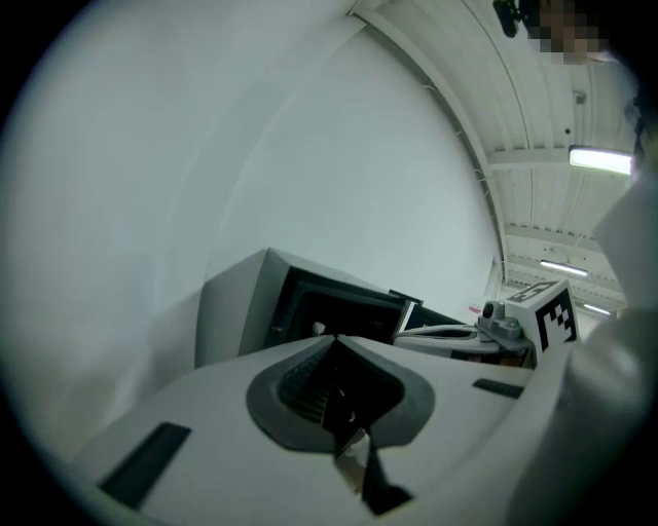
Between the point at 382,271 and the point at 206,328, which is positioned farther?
the point at 382,271

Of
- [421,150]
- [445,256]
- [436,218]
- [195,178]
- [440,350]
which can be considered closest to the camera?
[440,350]

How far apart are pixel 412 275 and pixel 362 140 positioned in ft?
2.870

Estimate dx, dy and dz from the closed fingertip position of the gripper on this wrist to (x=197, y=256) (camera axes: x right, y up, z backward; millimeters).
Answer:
(-411, 66, -276)

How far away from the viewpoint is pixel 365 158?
0.661 metres

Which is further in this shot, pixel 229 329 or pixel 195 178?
pixel 229 329

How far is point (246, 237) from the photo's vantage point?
508 millimetres

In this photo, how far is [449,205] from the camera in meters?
1.100

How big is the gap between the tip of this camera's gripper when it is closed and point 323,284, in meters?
0.170

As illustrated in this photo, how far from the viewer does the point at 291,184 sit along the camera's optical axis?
1.777ft

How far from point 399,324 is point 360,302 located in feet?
0.615

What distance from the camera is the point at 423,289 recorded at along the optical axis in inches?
43.06

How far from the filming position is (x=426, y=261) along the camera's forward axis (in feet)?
3.404

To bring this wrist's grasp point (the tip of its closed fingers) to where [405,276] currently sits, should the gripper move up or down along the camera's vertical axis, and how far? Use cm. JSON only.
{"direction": "down", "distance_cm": 5.4}

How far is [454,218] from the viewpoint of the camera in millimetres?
1175

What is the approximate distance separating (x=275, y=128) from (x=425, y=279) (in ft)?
4.229

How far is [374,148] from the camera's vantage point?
67.2cm

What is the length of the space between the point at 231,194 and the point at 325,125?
1.598ft

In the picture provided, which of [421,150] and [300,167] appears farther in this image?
[421,150]

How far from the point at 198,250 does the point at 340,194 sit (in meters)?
0.570

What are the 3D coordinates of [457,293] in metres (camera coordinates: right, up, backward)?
(1.484, -0.390, -1.522)

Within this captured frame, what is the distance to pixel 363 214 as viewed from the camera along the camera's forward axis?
28.08 inches

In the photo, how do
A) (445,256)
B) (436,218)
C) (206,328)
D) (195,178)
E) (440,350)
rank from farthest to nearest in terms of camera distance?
(445,256)
(436,218)
(206,328)
(195,178)
(440,350)

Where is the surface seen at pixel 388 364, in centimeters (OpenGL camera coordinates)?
(2.9, -5.2, -6.7)

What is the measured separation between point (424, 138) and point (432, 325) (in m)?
1.208

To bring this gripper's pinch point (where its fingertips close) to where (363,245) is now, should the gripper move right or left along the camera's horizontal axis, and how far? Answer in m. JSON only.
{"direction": "right", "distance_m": 0.149}

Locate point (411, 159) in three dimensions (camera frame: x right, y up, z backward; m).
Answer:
(0.501, 0.628, -0.804)
